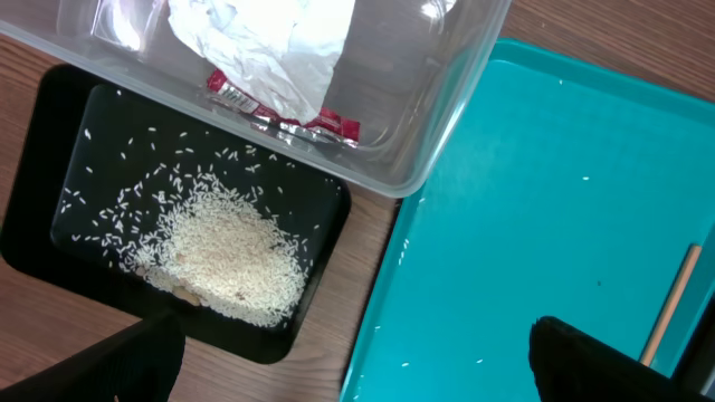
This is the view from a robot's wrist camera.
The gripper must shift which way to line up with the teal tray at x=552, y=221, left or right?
right
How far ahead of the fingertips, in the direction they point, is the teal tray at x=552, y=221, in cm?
22.7 cm
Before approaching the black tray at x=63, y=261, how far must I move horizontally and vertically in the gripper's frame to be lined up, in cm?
left by 28.5 cm; down by 13.2 cm
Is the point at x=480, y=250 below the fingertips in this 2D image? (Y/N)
N
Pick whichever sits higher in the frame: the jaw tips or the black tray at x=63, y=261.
the black tray at x=63, y=261
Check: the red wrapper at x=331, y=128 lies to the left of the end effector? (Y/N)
Y
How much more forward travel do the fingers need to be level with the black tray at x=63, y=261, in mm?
214 mm
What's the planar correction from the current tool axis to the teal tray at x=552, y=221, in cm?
right by 18.3 cm; down by 9.4 cm
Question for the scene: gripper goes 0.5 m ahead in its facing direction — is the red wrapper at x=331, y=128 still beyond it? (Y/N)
N
